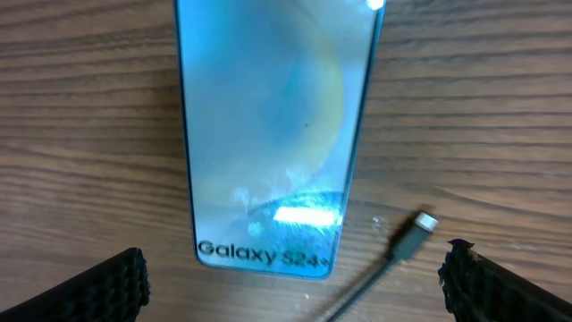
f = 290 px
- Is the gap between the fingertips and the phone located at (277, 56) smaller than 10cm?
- Yes.
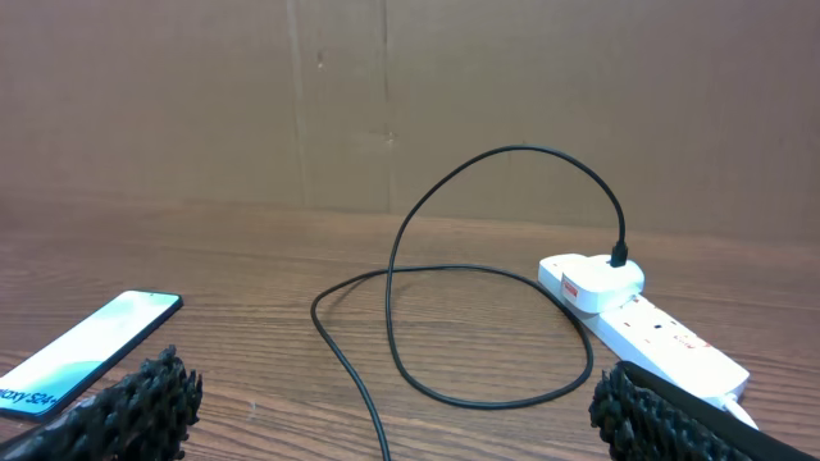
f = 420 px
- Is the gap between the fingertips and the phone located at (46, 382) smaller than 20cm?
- No.
